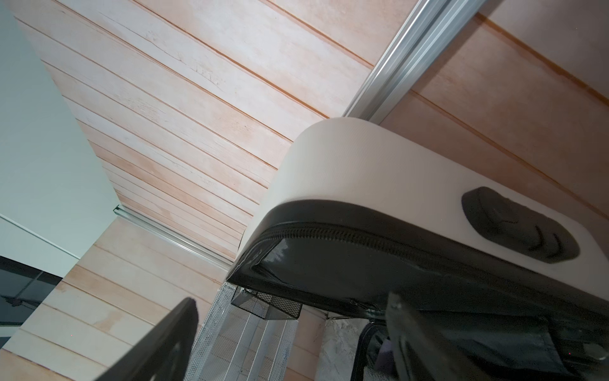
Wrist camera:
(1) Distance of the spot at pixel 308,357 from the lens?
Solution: 32.7 in.
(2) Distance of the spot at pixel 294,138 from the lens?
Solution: 12.6 in.
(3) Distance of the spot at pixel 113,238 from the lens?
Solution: 30.8 in.
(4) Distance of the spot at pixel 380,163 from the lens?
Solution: 5.2 in.
